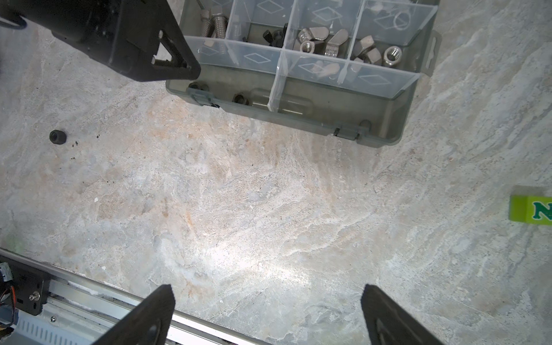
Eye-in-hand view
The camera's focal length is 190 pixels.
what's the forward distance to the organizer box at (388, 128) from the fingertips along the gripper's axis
~18.3 centimetres
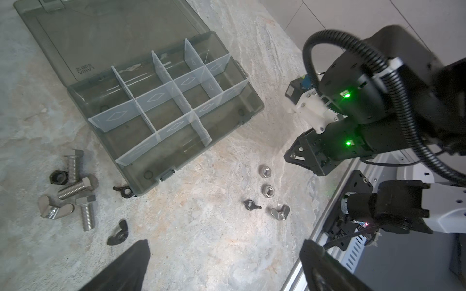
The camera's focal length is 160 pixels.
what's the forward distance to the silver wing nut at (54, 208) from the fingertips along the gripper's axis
~12.7 centimetres
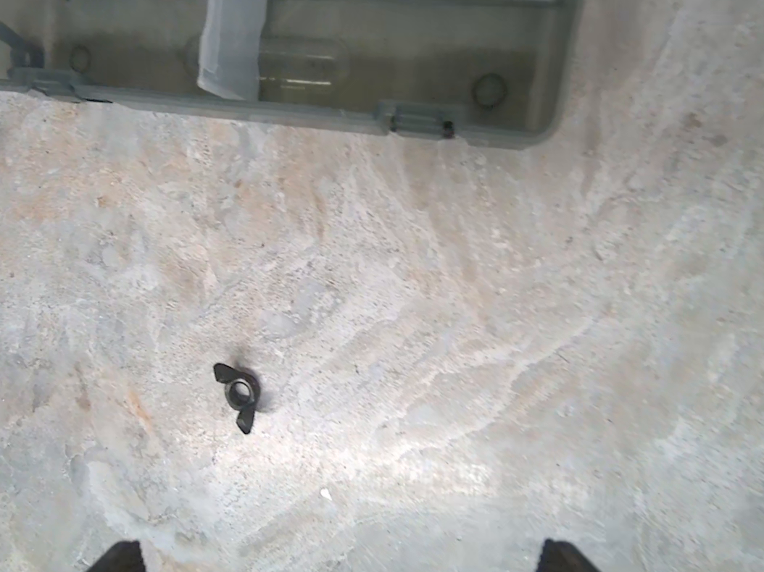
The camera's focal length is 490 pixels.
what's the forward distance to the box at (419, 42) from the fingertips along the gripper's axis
~20.6 centimetres
